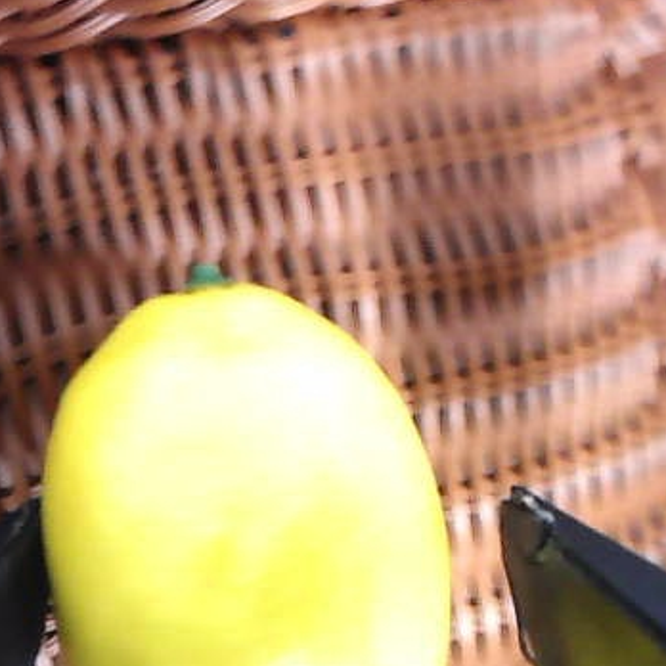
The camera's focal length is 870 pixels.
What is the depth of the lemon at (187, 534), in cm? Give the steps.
True size ≈ 5.3 cm
Edge pixels: (44, 534), (446, 534)
Size in the image = 446 − 44 = 402 px
Distance from the camera = focal length × true size ÷ size in the image = 870 × 5.3 ÷ 402 = 11.5 cm
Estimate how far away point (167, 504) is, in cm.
10.6
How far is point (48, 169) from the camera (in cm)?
15.3
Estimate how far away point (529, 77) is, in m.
0.17
